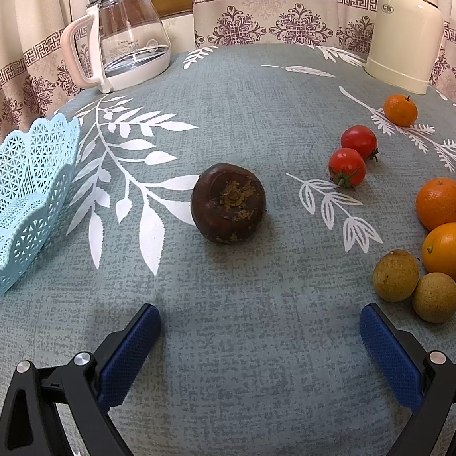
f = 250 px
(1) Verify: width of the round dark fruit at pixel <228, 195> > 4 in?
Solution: nope
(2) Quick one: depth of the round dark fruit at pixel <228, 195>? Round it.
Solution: 5 in
